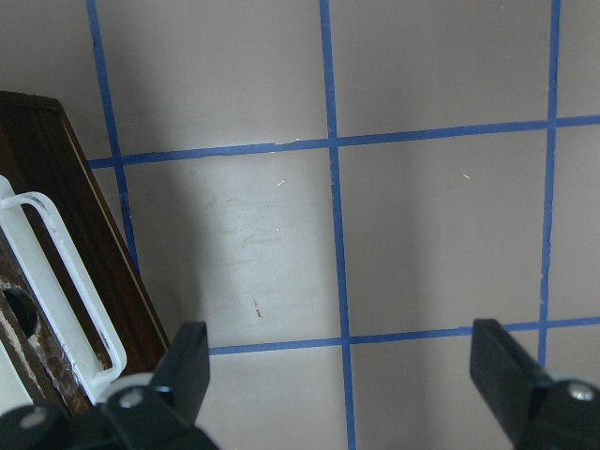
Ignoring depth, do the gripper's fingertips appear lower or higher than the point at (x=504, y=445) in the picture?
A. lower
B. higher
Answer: B
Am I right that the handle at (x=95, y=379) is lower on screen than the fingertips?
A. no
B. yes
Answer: B
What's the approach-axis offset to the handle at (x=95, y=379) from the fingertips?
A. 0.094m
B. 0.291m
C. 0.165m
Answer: C
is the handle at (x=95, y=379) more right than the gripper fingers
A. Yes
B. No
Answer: B
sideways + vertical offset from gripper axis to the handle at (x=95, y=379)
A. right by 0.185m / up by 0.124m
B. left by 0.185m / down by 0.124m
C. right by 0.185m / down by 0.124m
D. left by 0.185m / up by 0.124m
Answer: B
